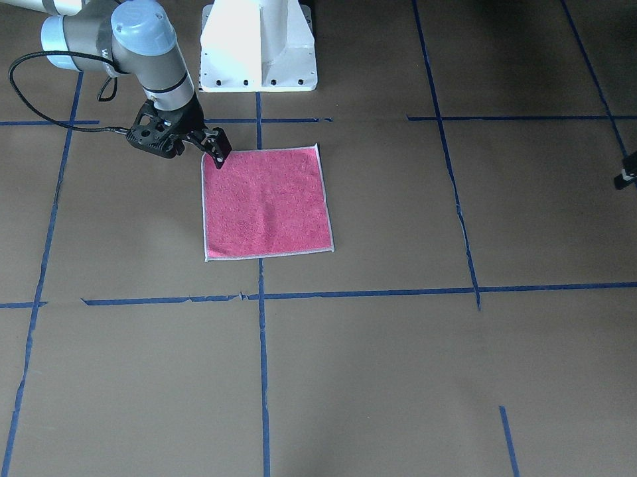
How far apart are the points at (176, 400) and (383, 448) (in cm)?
34.7
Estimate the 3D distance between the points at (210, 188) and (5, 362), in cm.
46.9
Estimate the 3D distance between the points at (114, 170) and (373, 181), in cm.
52.8
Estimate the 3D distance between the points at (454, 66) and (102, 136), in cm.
81.6
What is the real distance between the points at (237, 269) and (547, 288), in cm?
58.8
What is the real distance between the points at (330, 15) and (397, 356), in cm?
83.7
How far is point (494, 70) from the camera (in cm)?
108.5
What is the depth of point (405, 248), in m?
0.886
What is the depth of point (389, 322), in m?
0.824
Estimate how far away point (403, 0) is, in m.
1.182
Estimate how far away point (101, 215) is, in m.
0.887
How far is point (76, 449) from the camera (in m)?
0.721
